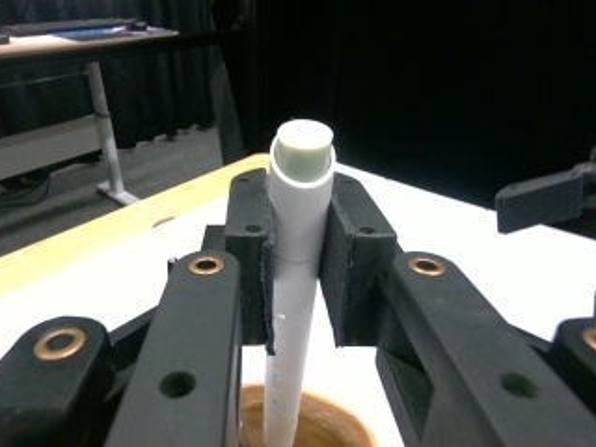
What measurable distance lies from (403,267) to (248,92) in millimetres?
1337

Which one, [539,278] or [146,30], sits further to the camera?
[146,30]

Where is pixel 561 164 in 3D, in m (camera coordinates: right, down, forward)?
(0.458, -0.103, 0.747)

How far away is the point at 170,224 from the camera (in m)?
0.43

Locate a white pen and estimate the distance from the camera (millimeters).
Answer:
(297, 252), 100 millimeters

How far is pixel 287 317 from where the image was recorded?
0.10 metres

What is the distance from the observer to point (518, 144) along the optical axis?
78.4cm

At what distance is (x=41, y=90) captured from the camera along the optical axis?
173.8cm

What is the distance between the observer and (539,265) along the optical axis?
15.40 inches

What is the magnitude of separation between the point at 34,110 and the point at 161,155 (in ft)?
2.11

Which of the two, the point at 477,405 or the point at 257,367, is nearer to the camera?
the point at 477,405

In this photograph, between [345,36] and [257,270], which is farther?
[345,36]

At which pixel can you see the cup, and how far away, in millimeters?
(334, 421), 172 millimeters

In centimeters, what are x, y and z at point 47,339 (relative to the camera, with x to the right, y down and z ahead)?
(-3.7, 1.7, 5.6)

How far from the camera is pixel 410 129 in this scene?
93.4 centimetres

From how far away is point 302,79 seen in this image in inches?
45.40

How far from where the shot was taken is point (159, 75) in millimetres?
2226

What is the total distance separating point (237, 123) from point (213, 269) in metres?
1.45
